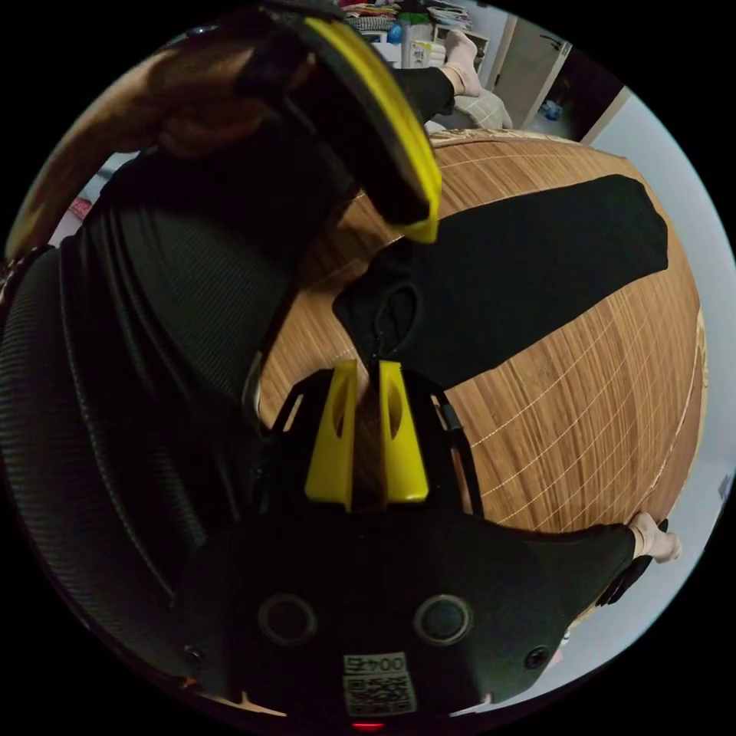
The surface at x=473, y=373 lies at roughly 21.1 centimeters from the camera.
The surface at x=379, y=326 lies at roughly 21.2 centimeters from the camera.
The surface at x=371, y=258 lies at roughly 21.9 centimeters from the camera.
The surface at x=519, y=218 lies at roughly 17.9 centimeters from the camera.
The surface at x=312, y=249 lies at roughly 22.3 centimeters from the camera.
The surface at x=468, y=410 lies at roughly 21.7 centimeters from the camera.
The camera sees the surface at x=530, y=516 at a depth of 21.8 centimeters.
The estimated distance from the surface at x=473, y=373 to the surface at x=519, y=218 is 19.9 centimeters.
